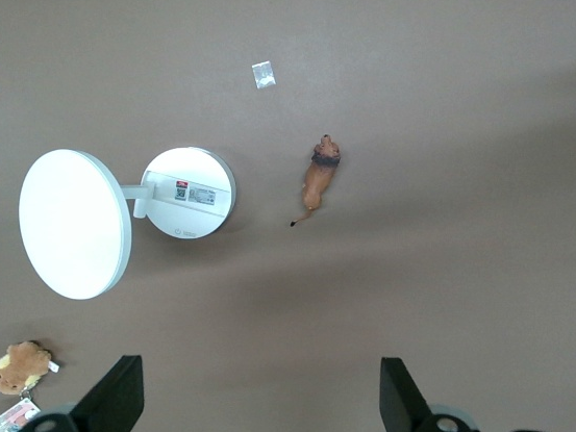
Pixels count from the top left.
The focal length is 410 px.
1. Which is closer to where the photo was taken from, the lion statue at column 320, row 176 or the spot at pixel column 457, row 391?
lion statue at column 320, row 176
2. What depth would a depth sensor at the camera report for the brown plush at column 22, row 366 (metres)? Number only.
0.560
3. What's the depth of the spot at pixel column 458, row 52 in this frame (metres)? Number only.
0.501
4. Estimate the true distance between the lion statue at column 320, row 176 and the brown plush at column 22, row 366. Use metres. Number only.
0.490
